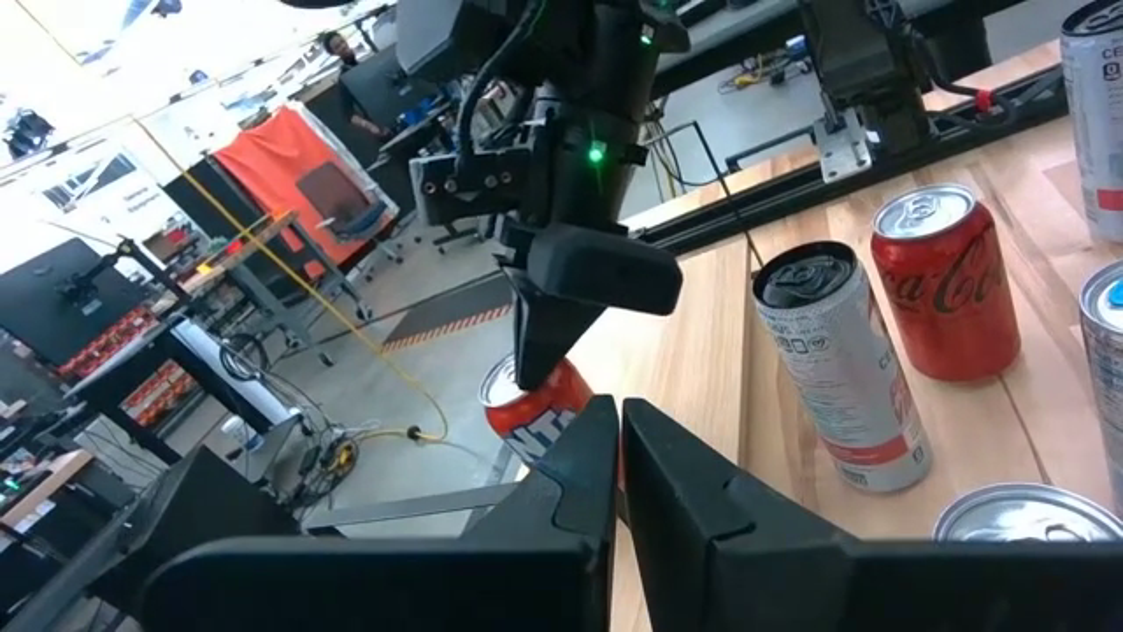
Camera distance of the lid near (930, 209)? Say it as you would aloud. thirty-four centimetres
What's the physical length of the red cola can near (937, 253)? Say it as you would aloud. thirteen centimetres
